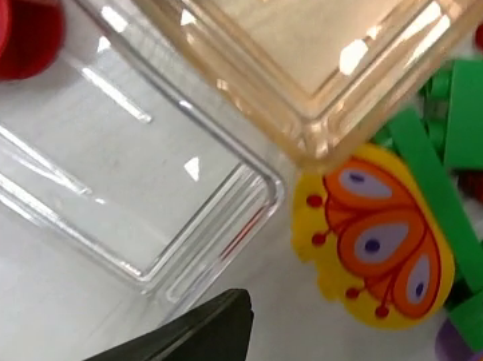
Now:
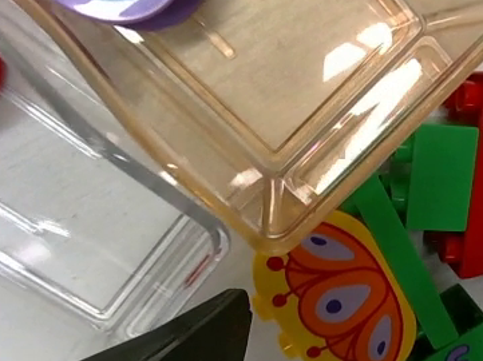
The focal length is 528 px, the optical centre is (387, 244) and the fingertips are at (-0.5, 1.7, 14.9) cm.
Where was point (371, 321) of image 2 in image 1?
[409, 262]
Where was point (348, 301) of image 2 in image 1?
[386, 240]
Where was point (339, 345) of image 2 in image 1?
[377, 286]
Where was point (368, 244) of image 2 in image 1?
[406, 181]
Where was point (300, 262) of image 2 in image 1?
[339, 200]
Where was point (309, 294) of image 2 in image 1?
[348, 233]
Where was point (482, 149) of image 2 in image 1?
out of view
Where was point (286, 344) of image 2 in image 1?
[326, 285]
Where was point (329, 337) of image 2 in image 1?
[368, 278]
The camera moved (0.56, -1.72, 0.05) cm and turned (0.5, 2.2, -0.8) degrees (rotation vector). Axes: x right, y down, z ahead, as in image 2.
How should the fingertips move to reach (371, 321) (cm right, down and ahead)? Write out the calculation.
Same point in image 1: (409, 262)
Lens distortion: small
Corrected for the turn = (409, 262) rotated by (-0.5, -2.2, 0.8) degrees = (388, 267)
Disparity in y = 267 - 321 = -54 px
Pixels from centre = 267 - 244 = 23 px
Depth = (focal length × move down - pixels from centre × move ahead) / disparity = (528 × (-1.72) - 23 × 0.05) / (-54) = (-908.16 - 1.15) / (-54) = -909.31 / (-54) = 16.8 cm
Right of the camera = (x - centre x) × depth / focal length = (371 - 387) × 16.8 / 528 = -0.5 cm
Down from the camera = (y - centre y) × depth / focal length = (321 - 244) × 16.8 / 528 = 2.5 cm
Offset = (right, down, depth) - fingertips = (-0.5, 2.5, 16.8) - (-0.5, 1.7, 14.9) = (0.0, 0.8, 1.9) cm
Between the fingers? no
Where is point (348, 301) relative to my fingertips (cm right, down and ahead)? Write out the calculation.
Same point in image 1: (386, 240)
Lens distortion: small
Corrected for the turn = (386, 240) rotated by (-0.5, -2.2, 0.8) degrees = (366, 244)
Disparity in y = 244 - 301 = -57 px
Pixels from centre = 244 - 244 = 0 px
Depth = (focal length × move down - pixels from centre × move ahead) / disparity = (528 × (-1.72) - 0 × 0.05) / (-57) = (-908.16 - 0) / (-57) = -908.16 / (-57) = 15.9 cm
Right of the camera = (x - centre x) × depth / focal length = (348 - 387) × 15.9 / 528 = -1.2 cm
Down from the camera = (y - centre y) × depth / focal length = (301 - 244) × 15.9 / 528 = 1.7 cm
Offset = (right, down, depth) - fingertips = (-1.2, 1.7, 15.9) - (-0.5, 1.7, 14.9) = (-0.7, 0.0, 1.0) cm
Between the fingers? maybe
